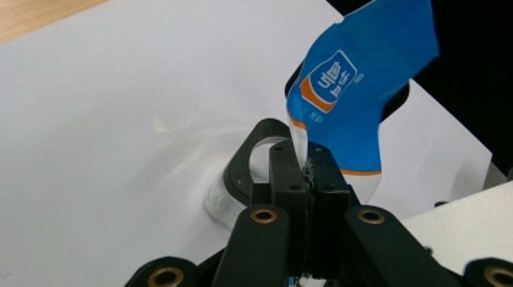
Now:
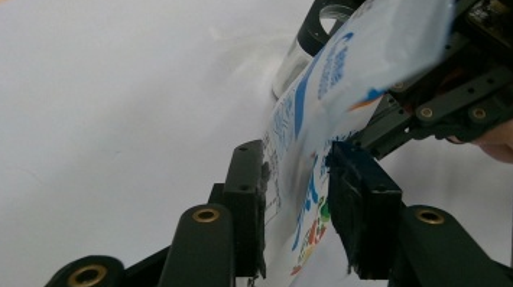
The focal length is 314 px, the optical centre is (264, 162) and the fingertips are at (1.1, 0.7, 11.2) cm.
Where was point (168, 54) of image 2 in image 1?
[98, 149]
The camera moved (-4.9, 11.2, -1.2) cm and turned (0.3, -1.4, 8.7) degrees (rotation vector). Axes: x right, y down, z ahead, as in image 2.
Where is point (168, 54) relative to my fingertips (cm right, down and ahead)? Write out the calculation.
Match in image 1: (98, 149)
Lens distortion: small
With the camera's turn undone = (98, 149) rotated by (-0.3, 1.4, -8.7) degrees = (108, 175)
Disparity in y = 175 - 54 = 121 px
Pixels from centre = 175 - 162 = 13 px
Depth = (focal length · move down - pixels from centre · move ahead) / disparity = (314 · 11.2 - 13 · (-1.2)) / 121 = (3516.8 - (-15.6)) / 121 = 3532.4 / 121 = 29.2 cm
Right of the camera = (x - centre x) · depth / focal length = (168 - 264) · 29.2 / 314 = -8.9 cm
Down from the camera = (y - centre y) · depth / focal length = (54 - 162) · 29.2 / 314 = -10.0 cm
Offset = (right, down, depth) - fingertips = (-8.9, -10.0, 29.2) - (1.1, 0.7, 11.2) = (-10.0, -10.7, 18.0) cm
Between the fingers? no
